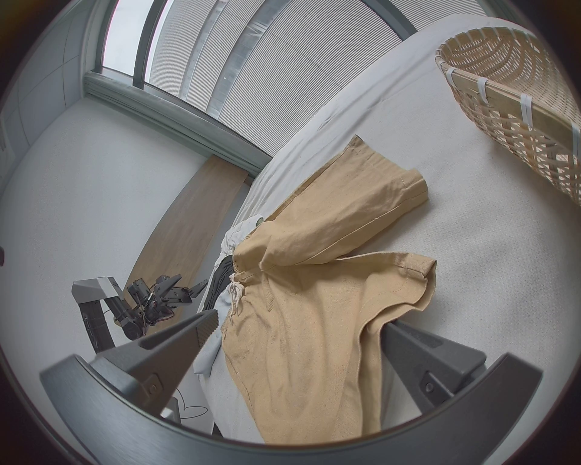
Please determine how far apart the surface at (325, 282) and the surface at (211, 253) are. I need it in millimeters. Return JSON.
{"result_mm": 1033}
Please determine how far apart the surface at (350, 311) and the surface at (183, 130) are. I need it in millimeters. Return JSON.
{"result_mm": 1604}
Please determine how far apart the surface at (318, 166) and the surface at (289, 151) are. I need it in millimeters. Return JSON.
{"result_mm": 510}
depth from camera for the surface at (350, 311)
I need it in millimeters. Return JSON.
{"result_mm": 140}
